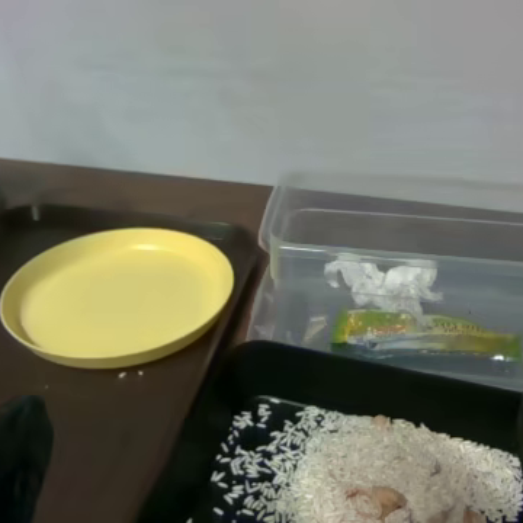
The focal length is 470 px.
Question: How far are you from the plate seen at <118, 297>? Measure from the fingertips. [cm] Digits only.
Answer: 33.2

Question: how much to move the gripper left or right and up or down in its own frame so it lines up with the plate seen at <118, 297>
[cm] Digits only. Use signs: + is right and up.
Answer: [-13.3, -12.4]

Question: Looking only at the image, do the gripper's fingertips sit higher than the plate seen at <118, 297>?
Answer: no

